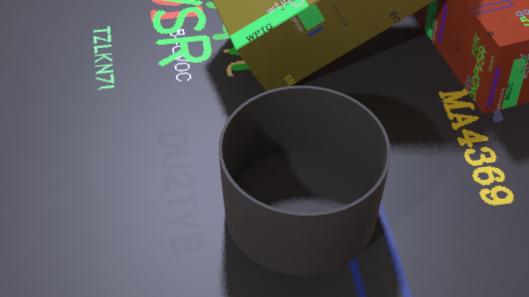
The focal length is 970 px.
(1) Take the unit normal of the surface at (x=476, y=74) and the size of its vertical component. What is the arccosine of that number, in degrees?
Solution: 90°
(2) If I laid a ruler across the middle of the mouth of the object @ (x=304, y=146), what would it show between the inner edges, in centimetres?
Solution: 6.3 cm
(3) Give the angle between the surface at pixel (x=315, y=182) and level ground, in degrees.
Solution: 0°
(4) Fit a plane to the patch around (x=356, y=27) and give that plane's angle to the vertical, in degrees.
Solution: 0°
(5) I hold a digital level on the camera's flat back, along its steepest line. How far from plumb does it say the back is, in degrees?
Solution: 49°
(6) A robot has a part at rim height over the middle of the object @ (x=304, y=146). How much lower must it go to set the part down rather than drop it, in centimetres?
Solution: 3.7 cm
